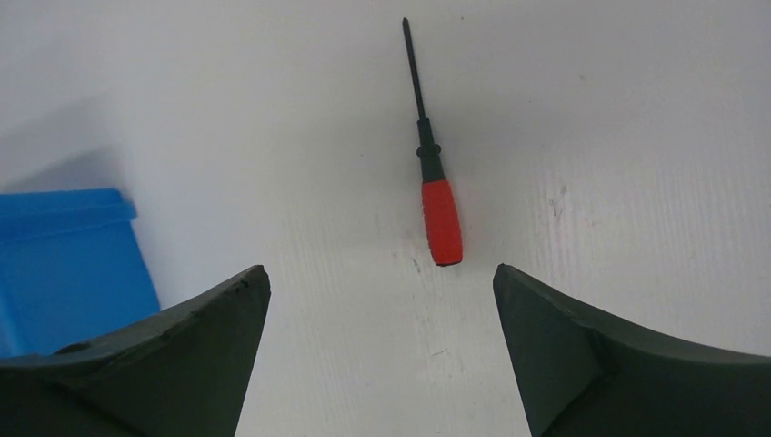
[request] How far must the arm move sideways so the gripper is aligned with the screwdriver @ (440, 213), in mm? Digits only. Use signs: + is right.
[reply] +36
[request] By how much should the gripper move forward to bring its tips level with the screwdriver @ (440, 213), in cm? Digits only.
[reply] 8.4
